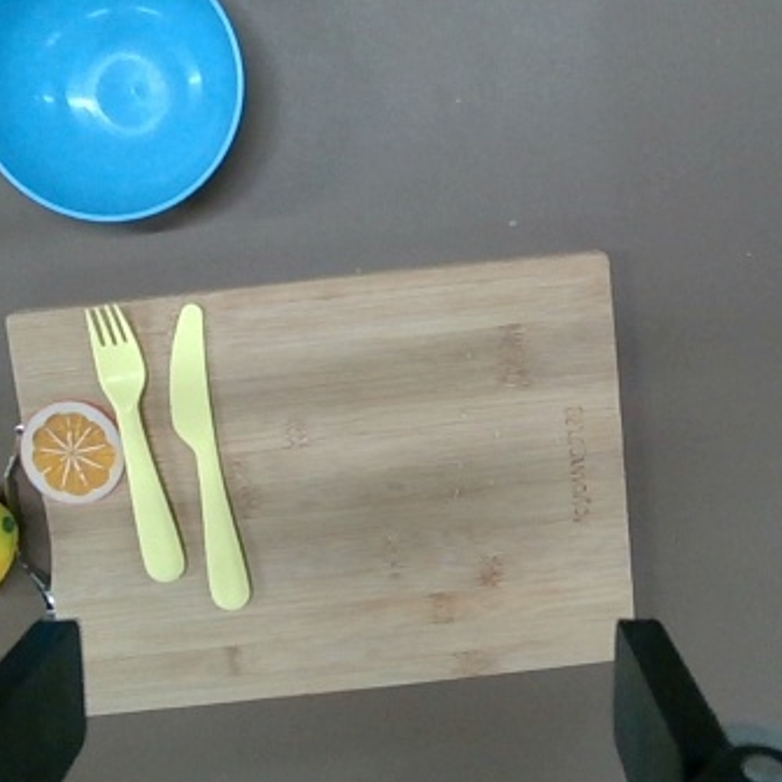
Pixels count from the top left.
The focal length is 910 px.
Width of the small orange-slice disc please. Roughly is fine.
About 0.06 m, judging by the image.
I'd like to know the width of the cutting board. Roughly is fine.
roughly 0.32 m
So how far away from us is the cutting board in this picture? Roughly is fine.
The camera is 0.50 m from the cutting board.
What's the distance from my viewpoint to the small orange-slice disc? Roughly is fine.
Roughly 0.49 m from the viewpoint.
